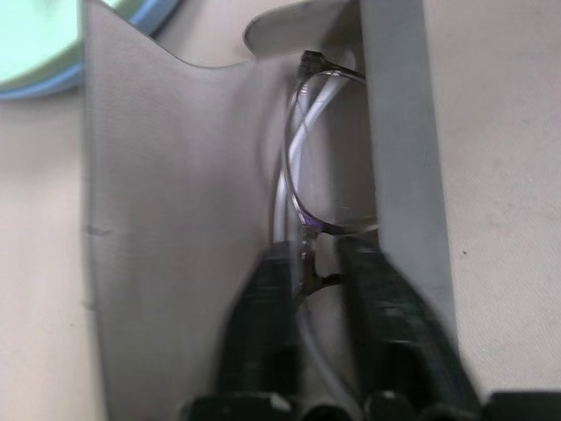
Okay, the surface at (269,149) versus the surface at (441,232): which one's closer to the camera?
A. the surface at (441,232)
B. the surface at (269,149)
A. the surface at (441,232)

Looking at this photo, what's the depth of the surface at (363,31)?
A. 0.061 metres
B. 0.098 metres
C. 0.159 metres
B. 0.098 metres

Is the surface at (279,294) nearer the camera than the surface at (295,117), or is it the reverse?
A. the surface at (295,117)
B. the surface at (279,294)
B. the surface at (279,294)

